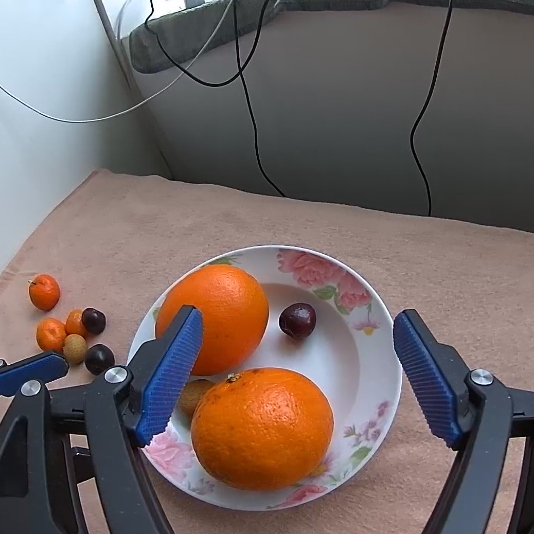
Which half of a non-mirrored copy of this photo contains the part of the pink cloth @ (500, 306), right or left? Right.
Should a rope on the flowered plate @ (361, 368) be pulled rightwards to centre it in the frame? No.
